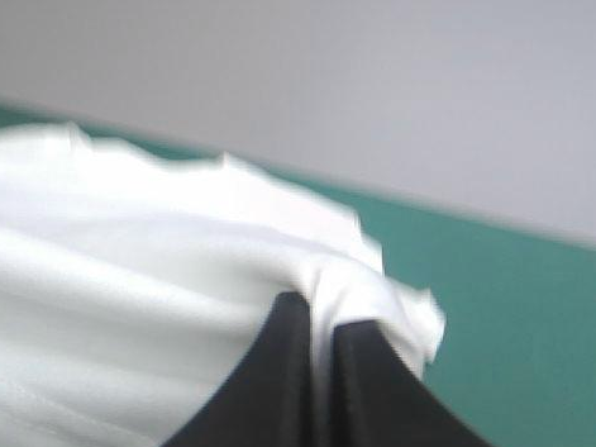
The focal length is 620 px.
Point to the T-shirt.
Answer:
(94, 302)

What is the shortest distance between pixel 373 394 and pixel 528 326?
1.685ft

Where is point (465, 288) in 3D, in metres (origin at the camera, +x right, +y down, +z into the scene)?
(0.152, 0.058, 0.575)

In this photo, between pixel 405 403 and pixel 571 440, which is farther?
pixel 571 440

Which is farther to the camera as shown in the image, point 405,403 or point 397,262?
point 397,262

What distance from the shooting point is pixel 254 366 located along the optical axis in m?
0.092

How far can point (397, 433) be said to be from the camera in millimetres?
75

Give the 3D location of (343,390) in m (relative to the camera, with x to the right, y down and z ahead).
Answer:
(0.006, 0.023, 0.088)

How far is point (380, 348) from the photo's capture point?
0.096 metres

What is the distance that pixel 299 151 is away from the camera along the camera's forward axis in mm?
671

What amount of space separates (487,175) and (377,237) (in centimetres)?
15.6

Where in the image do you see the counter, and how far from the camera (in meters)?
(564,379), 0.528 meters

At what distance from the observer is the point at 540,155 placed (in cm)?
68.8

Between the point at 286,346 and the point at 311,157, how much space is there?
22.68 inches

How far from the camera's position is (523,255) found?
1.970ft

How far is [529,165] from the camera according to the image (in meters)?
0.678

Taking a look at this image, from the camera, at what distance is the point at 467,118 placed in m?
0.715

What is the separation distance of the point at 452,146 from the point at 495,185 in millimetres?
66

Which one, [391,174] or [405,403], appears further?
[391,174]
